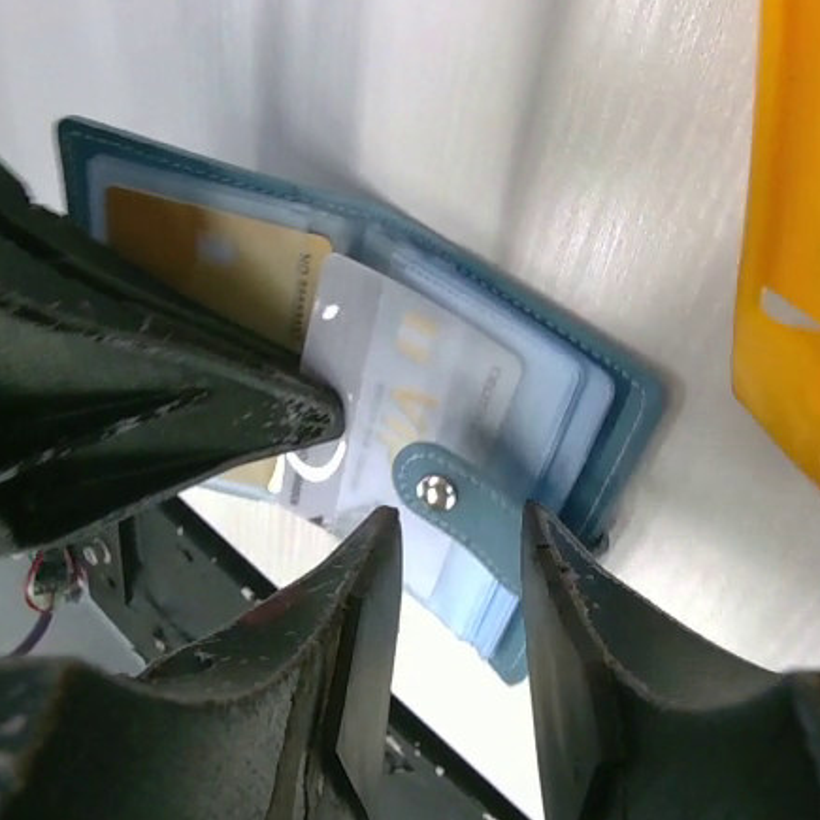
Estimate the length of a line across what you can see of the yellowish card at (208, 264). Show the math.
Real size ~ 5.0 cm
Edge pixels: (108, 234), (314, 296)
Size in the image = sqrt((314 - 108)**2 + (296 - 234)**2) = 215 px
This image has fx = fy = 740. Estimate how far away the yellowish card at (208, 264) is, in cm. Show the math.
Depth = focal length * real size / size in the image = 740 * 5.0 / 215 = 17.2 cm
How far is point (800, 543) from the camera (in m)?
0.140
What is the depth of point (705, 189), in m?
0.128
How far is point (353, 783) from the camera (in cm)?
8.1
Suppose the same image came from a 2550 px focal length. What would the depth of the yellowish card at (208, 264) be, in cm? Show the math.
Depth = focal length * real size / size in the image = 2550 * 5.0 / 215 = 59.3 cm
